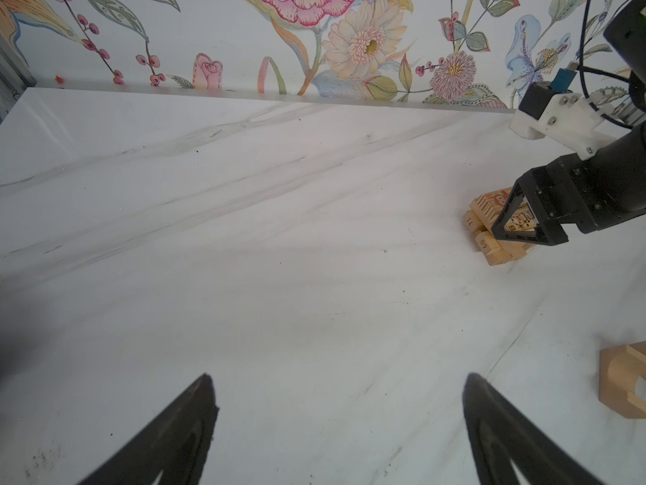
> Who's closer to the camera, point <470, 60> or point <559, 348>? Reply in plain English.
That would be point <559, 348>.
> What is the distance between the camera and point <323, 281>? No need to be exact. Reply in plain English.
I'd say 32cm.
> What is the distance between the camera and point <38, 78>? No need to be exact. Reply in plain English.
Depth: 46cm.
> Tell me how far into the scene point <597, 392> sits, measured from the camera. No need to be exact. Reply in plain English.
About 28cm from the camera.
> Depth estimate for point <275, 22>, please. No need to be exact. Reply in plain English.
The camera is 42cm from point <275, 22>.
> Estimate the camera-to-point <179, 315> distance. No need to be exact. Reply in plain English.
Approximately 29cm.
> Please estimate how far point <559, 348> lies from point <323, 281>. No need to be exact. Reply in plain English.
Around 28cm, point to point.
